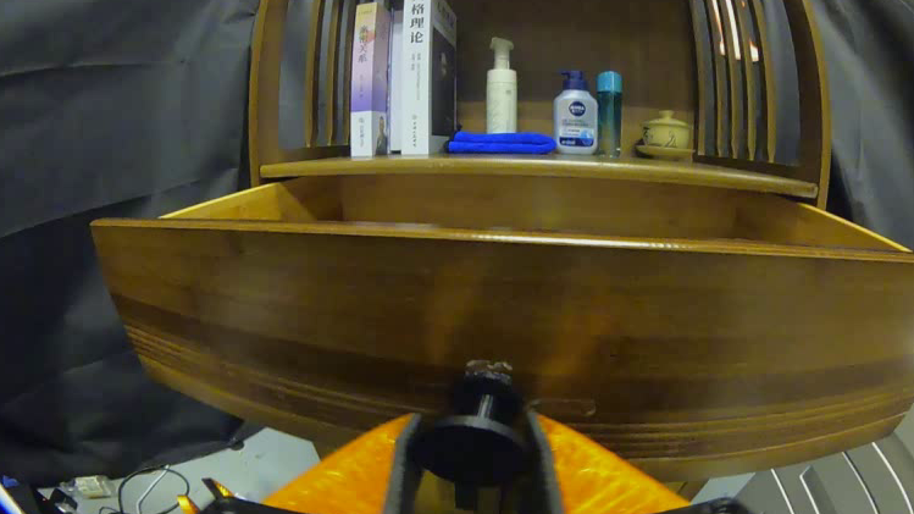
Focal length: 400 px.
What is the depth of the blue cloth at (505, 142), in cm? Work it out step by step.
Real span ≈ 13.1 cm
Opposite edges: (449, 141), (554, 144)
Span in the image = √((554 − 449)² + (144 − 141)²) = 105 px
Distance from the camera = focal length × real span ÷ span in the image = 400 × 13.1 ÷ 105 = 49.9 cm
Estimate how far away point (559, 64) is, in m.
0.568
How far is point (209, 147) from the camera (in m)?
0.709
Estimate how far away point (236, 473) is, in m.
0.776
